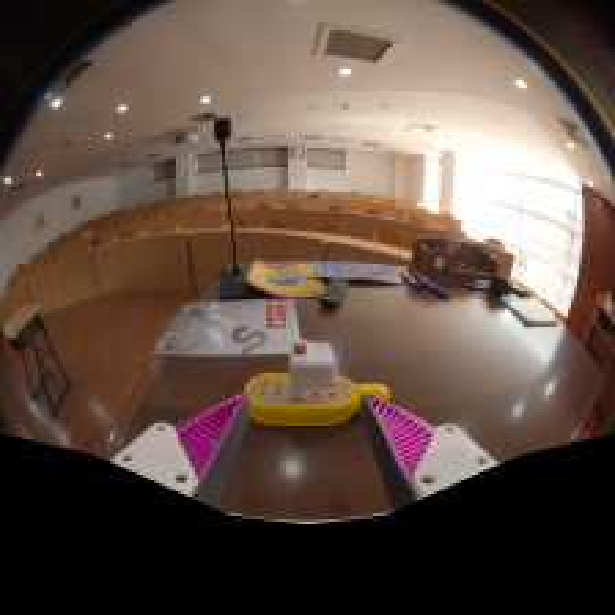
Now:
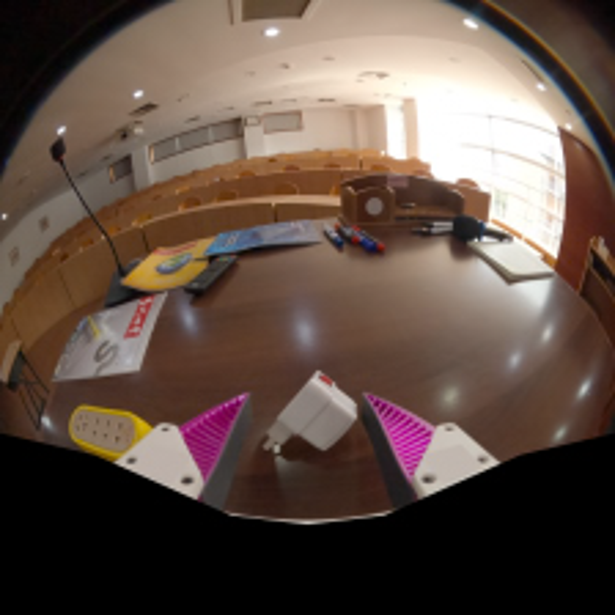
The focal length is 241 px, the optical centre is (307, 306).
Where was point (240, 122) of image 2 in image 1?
[286, 151]
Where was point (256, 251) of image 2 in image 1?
[357, 282]
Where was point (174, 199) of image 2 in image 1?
[218, 215]
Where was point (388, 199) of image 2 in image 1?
[448, 258]
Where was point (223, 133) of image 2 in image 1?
[269, 159]
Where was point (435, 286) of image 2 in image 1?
[484, 324]
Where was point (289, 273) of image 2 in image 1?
[393, 303]
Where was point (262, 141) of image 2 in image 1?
[304, 174]
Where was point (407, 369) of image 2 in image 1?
[479, 362]
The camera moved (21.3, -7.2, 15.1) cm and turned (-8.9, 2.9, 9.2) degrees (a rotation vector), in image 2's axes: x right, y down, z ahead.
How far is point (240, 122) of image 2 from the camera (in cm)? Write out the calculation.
In image 1: (286, 151)
Lens distortion: too large to triangulate
Depth by eye ~ 519.2 cm
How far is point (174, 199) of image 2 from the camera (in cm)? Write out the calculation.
In image 1: (218, 215)
Lens distortion: too large to triangulate
Depth by eye ~ 312.1 cm
